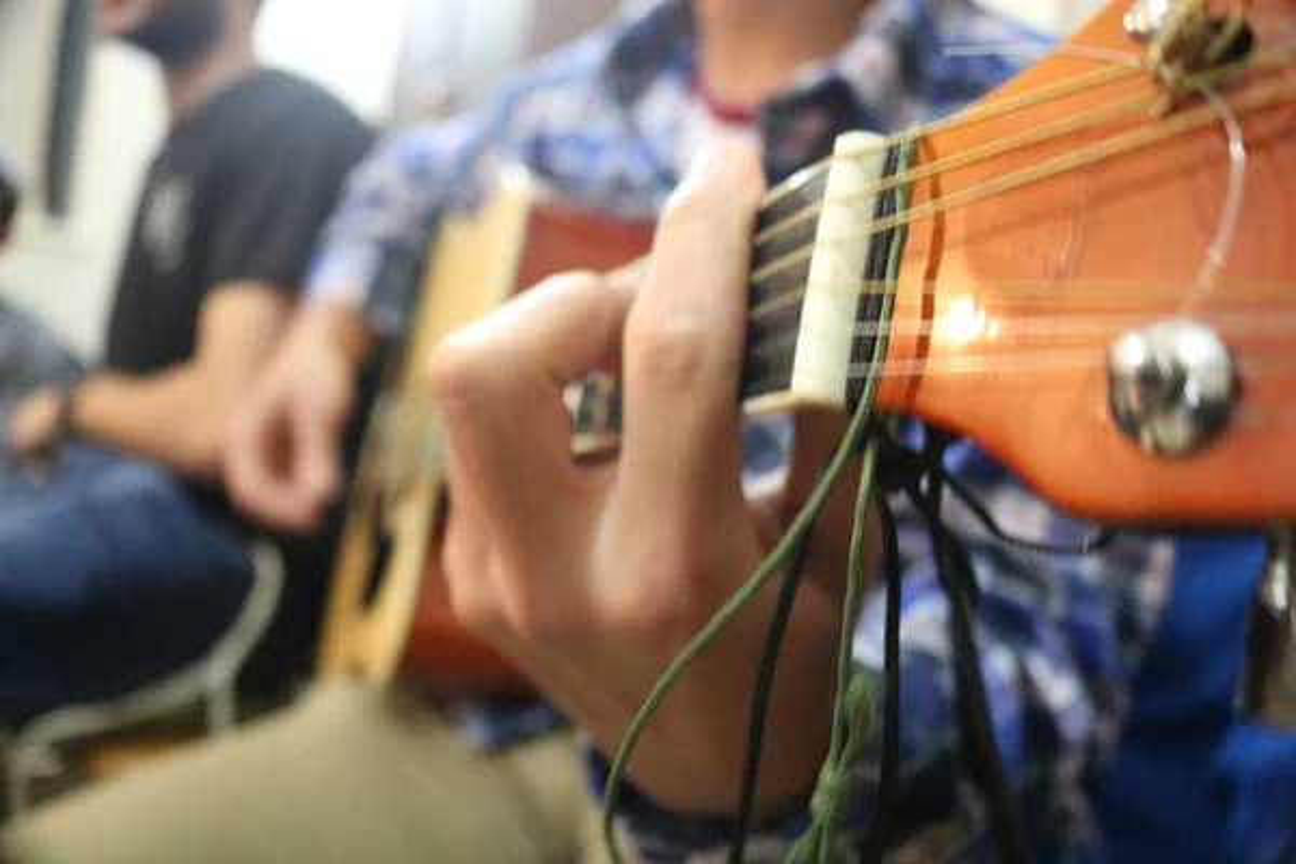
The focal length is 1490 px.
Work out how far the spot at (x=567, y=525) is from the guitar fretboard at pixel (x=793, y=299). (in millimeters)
around 151 millimeters
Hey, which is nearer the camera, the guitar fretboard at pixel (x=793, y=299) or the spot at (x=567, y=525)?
the guitar fretboard at pixel (x=793, y=299)
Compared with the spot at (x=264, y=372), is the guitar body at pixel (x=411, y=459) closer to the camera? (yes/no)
yes
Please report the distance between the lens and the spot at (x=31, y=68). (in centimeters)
around 132.1 centimeters
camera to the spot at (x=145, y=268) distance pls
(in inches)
around 49.5 inches
